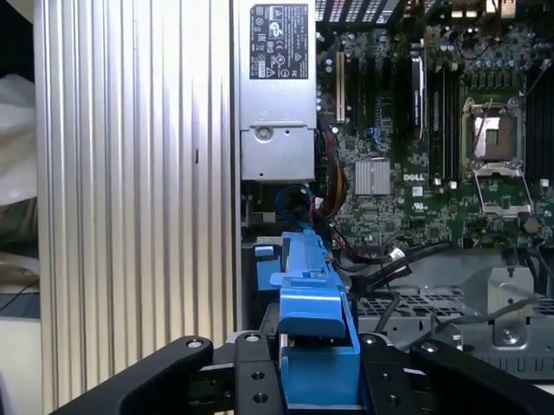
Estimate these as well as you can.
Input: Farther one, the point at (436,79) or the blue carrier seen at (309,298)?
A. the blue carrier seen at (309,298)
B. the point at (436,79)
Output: B
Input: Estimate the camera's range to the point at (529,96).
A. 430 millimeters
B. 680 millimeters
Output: A
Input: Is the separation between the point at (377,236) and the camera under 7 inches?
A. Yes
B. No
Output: B
